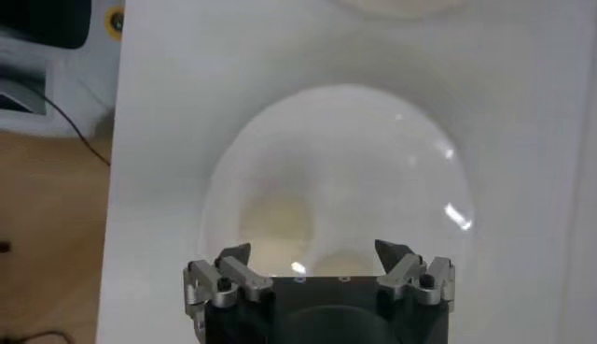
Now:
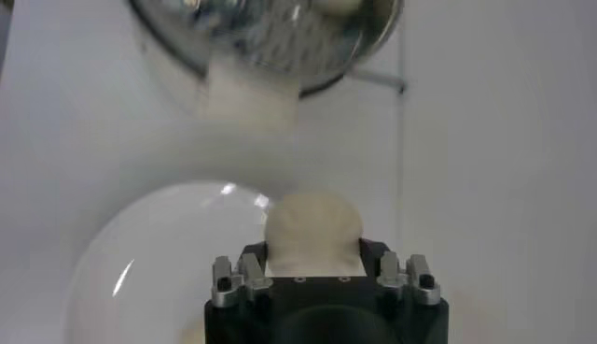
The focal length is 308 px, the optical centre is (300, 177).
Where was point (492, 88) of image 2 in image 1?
out of view
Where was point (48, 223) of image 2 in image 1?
[178, 130]
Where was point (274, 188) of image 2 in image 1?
[426, 106]
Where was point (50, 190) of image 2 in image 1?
[180, 91]
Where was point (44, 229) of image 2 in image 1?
[175, 136]
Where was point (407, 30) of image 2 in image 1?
out of view
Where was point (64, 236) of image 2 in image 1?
[195, 145]
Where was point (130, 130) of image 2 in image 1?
[261, 23]
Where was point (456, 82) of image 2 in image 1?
out of view
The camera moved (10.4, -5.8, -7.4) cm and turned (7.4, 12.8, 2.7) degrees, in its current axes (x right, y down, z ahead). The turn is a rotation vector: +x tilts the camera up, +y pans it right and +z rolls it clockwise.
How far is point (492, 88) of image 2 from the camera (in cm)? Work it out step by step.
In image 1: out of view, so can't triangulate
Estimated depth ≈ 70.5 cm
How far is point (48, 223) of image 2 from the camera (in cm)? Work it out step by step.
In image 1: (178, 130)
Lens distortion: small
With the camera's turn undone = (178, 130) rotated by (-7.4, -12.8, -2.7) degrees = (90, 175)
Shift in y = 175 − 223 = -48 px
Pixels from centre = 175 − 177 = -2 px
Depth = (focal length × move down − pixels from centre × move ahead) ÷ shift = (308 × (-5.8) − (-2) × (-7.4)) ÷ (-48) = (-1786.4 − 14.8) ÷ (-48) = -1801.2 ÷ (-48) = 37.5 cm
